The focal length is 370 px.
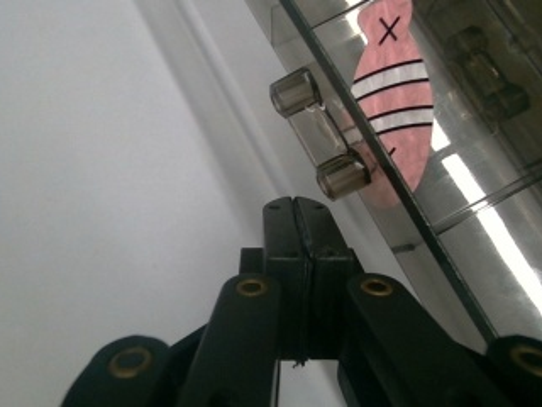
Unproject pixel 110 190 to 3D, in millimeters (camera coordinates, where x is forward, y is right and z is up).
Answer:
(137, -60, 5)

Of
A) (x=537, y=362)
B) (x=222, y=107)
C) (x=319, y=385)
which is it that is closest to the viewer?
(x=537, y=362)

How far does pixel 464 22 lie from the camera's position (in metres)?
0.132

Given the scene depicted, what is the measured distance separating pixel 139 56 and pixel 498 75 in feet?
0.443

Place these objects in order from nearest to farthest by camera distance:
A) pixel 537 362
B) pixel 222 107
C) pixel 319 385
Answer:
1. pixel 537 362
2. pixel 319 385
3. pixel 222 107

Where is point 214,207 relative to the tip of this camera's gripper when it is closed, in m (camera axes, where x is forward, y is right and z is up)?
(0.024, -0.027, 0.005)

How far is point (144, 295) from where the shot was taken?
129 millimetres

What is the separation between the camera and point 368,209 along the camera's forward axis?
0.451ft

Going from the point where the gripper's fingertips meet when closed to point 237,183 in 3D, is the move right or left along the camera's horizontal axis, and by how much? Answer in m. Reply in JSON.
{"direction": "left", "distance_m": 0.018}

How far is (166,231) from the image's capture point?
0.134 metres

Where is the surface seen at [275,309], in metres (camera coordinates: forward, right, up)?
(0.065, 0.001, -0.019)

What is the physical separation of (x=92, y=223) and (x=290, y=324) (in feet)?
0.302

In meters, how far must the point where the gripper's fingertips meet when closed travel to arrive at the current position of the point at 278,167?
0.035

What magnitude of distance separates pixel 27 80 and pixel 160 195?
0.074m

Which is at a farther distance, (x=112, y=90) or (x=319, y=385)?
(x=112, y=90)

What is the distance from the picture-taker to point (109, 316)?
0.127m

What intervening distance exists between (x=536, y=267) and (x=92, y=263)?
16.1 cm

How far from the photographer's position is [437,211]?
5.47 inches

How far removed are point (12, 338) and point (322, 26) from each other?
0.167 meters

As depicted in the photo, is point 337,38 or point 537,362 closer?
point 537,362

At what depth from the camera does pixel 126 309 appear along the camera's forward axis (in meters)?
0.127

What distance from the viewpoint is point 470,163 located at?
14.3 centimetres

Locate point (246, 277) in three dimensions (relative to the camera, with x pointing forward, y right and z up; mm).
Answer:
(74, -5, -15)

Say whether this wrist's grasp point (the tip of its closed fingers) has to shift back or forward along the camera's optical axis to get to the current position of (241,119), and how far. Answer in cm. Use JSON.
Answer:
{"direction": "forward", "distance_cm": 3.2}

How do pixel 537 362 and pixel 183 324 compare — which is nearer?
pixel 537 362

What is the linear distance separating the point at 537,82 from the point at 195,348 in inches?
5.10

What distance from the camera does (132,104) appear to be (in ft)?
0.473
